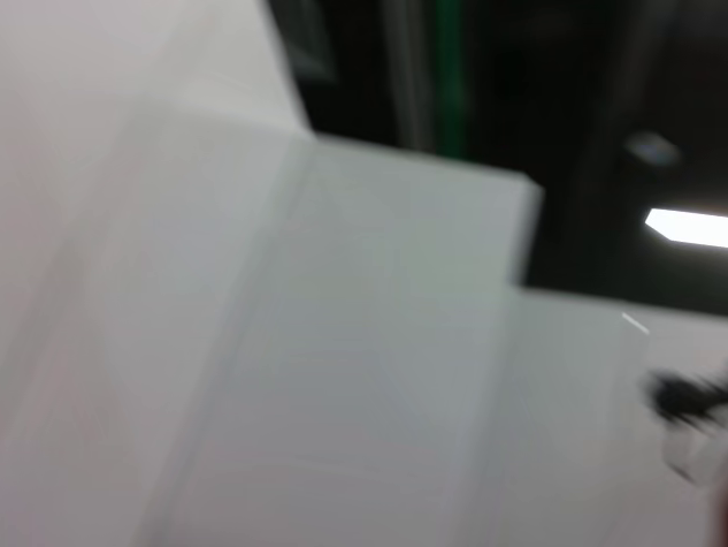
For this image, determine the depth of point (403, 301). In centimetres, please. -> Approx. 97.0 cm
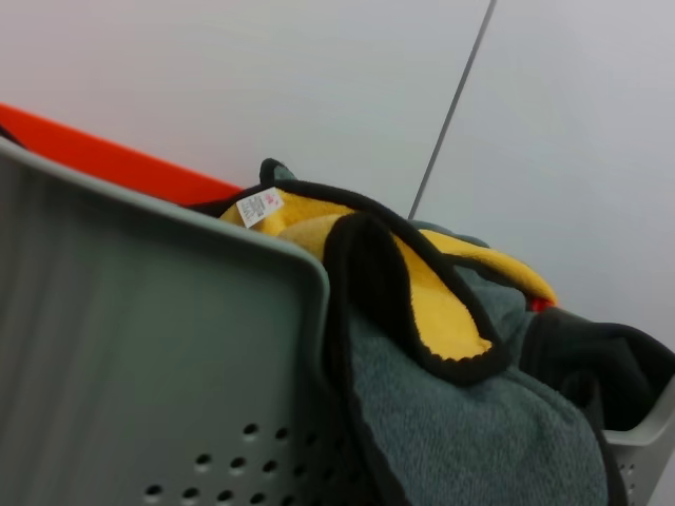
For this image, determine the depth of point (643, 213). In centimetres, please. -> Approx. 53.1 cm
